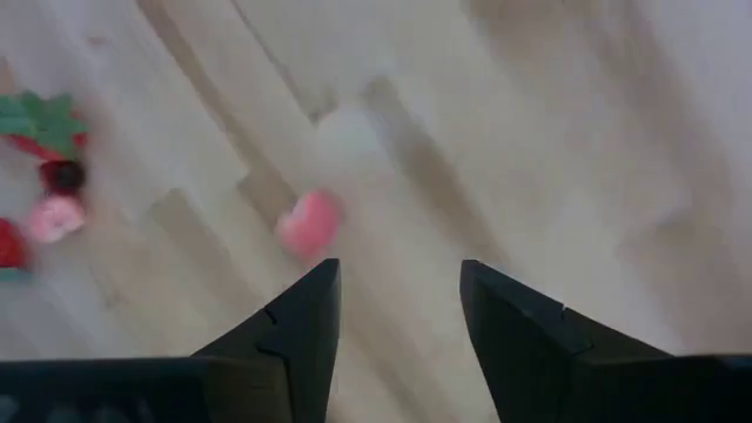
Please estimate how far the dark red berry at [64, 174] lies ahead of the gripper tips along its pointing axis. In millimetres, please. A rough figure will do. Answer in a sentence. The forward distance from the fingertips along the tool axis to the dark red berry at [64, 174] is 114mm.
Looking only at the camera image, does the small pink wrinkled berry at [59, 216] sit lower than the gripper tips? No.
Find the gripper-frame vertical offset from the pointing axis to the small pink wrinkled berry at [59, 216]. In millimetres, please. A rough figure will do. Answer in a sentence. The up/down move of the end effector in its own frame that lines it up with the small pink wrinkled berry at [59, 216] is 29mm down.
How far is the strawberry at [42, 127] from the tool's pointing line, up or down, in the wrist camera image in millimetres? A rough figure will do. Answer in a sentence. In the eye-in-hand camera, the up/down gap between the gripper's aim and the strawberry at [42, 127] is 27mm up.
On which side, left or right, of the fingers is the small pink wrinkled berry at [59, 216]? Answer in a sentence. To reach the small pink wrinkled berry at [59, 216], the hand has to go left.
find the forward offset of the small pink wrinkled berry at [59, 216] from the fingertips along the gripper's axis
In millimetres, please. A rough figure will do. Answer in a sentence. The along-axis distance from the fingertips to the small pink wrinkled berry at [59, 216] works out to 121mm.
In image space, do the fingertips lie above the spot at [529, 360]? Yes.
